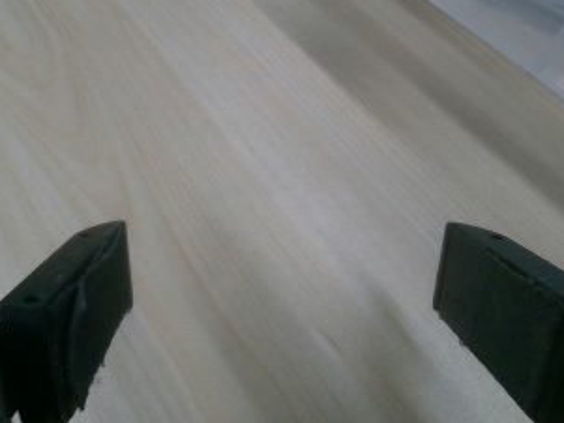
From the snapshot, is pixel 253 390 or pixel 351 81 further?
pixel 351 81

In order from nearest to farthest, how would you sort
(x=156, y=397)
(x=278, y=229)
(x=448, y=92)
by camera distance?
(x=156, y=397) < (x=278, y=229) < (x=448, y=92)

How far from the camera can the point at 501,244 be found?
0.09m

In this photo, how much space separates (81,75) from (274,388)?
5.63 inches

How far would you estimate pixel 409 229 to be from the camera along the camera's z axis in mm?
135

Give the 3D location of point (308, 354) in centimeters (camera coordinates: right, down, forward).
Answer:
(0.7, 4.2, 11.9)

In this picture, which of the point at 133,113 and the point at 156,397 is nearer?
the point at 156,397

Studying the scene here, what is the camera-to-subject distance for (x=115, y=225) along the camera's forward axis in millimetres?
89

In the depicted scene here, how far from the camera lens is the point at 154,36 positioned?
0.17 metres

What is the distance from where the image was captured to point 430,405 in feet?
0.38

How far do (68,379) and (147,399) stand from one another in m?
0.06

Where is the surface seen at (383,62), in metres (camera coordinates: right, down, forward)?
(0.039, -0.058, 0.163)

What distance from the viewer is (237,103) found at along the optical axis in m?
0.16

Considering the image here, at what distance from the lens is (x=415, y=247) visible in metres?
0.13

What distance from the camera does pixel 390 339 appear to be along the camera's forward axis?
121 mm

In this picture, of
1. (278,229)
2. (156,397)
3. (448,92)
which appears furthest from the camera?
(448,92)

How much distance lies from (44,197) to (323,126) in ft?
0.34

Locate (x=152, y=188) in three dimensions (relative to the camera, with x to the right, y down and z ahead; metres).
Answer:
(-0.046, -0.008, 0.141)

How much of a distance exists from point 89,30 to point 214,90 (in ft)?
0.23

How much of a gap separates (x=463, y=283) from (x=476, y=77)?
0.333 ft

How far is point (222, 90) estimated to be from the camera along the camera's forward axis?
15.9cm

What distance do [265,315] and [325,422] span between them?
33 mm

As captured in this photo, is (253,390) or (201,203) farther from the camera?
(201,203)
